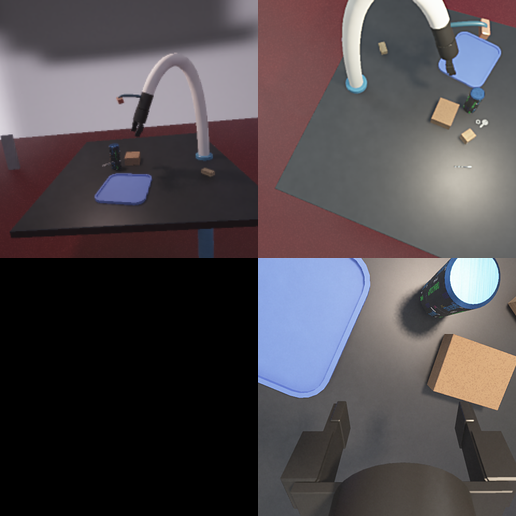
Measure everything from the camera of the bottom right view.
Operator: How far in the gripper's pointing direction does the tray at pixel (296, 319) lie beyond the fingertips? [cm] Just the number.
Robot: 19.2
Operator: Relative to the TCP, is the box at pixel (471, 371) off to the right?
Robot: yes
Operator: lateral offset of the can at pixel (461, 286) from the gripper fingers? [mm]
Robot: 53 to the right
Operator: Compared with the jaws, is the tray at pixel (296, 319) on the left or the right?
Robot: left
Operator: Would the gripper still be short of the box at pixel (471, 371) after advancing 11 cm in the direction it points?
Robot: yes
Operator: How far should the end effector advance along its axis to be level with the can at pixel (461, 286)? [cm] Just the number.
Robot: 9.8
